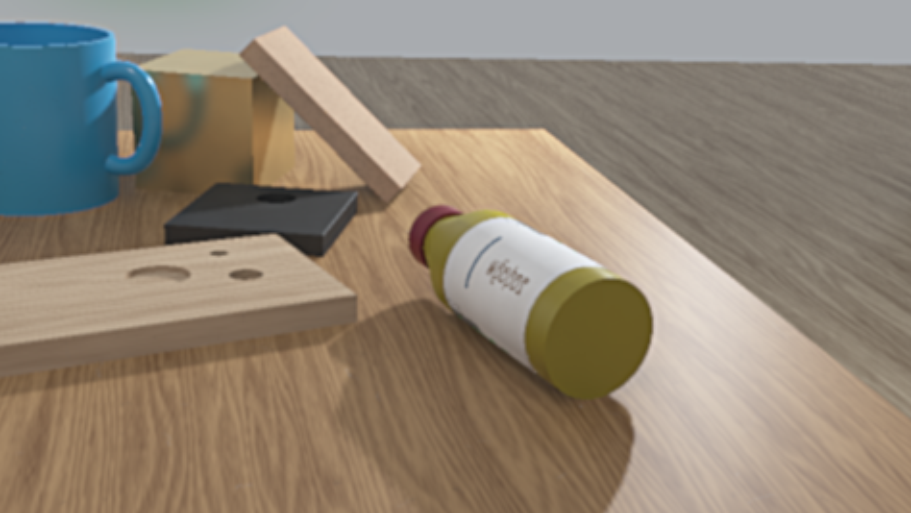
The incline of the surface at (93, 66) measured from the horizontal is 88 deg.
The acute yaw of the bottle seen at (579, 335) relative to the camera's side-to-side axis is 64 deg.
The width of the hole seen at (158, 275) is 1 inch.
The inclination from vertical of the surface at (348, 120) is 47 deg.
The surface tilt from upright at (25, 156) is 2 deg.
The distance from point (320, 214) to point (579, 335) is 9 inches.
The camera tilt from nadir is 72 deg.
